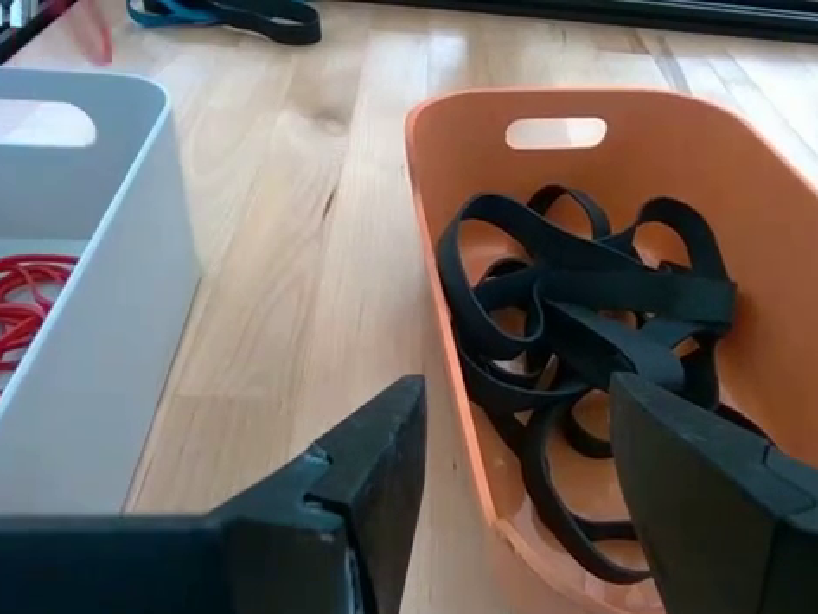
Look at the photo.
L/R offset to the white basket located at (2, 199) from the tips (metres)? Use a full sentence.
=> Measured sideways from the fingers, the position of the white basket located at (2, 199) is 0.207 metres left.
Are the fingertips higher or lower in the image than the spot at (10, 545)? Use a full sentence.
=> The fingertips are higher in the image.
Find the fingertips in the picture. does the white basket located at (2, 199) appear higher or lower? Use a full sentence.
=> The white basket located at (2, 199) is higher in the picture.
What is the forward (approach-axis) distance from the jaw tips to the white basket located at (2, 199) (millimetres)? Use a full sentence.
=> The approach depth from the fingertips to the white basket located at (2, 199) is about 146 millimetres.
